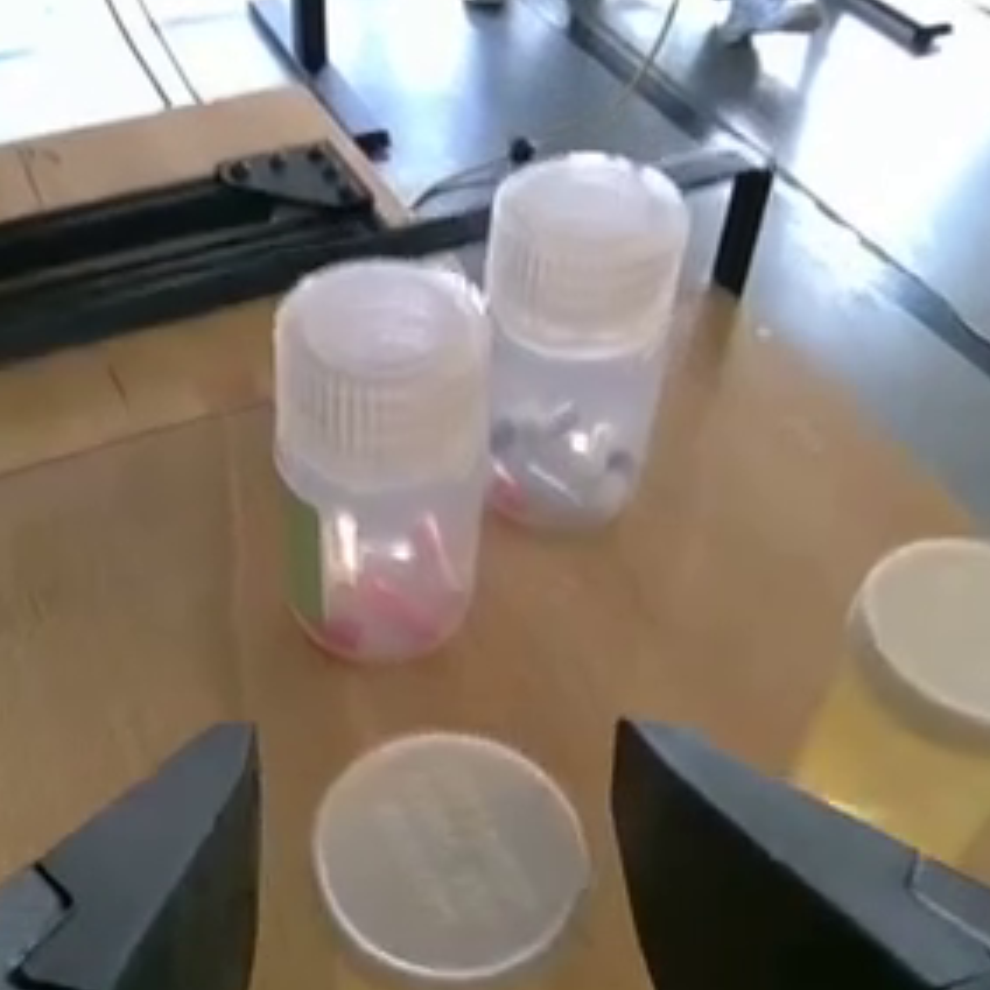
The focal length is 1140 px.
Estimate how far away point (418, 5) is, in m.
2.852
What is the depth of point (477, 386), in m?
0.166
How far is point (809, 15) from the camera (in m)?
2.706
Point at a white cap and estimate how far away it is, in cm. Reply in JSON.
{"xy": [446, 841], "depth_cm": 10.8}
